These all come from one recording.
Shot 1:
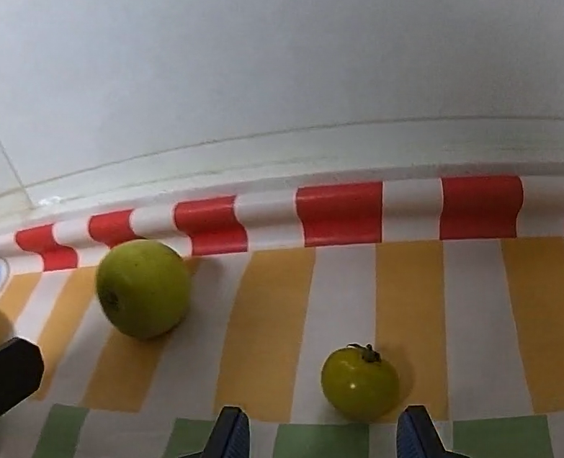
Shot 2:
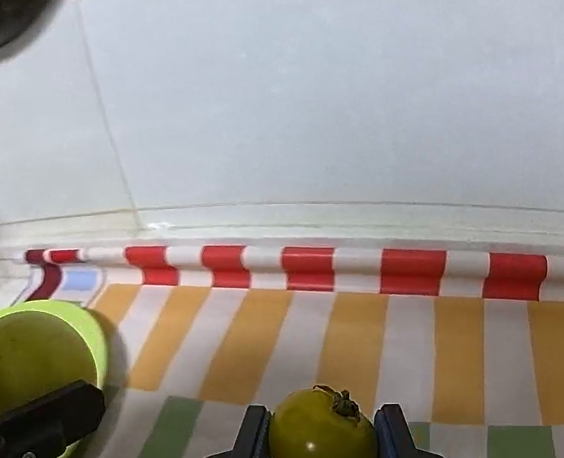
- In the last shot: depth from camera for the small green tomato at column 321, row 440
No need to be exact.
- 95 millimeters
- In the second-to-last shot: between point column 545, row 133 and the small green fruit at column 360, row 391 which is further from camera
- point column 545, row 133
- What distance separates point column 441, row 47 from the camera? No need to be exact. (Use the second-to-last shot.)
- 194 millimeters
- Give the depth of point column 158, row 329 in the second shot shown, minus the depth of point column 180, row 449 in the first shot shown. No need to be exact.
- 157 millimeters
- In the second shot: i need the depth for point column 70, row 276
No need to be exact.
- 402 millimeters
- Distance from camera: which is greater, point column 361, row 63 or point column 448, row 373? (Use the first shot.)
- point column 361, row 63
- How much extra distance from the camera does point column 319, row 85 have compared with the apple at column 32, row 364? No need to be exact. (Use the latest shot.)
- 147 millimeters
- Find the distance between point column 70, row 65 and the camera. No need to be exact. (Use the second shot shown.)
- 305 millimeters
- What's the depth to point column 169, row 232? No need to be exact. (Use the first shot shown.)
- 255 millimeters
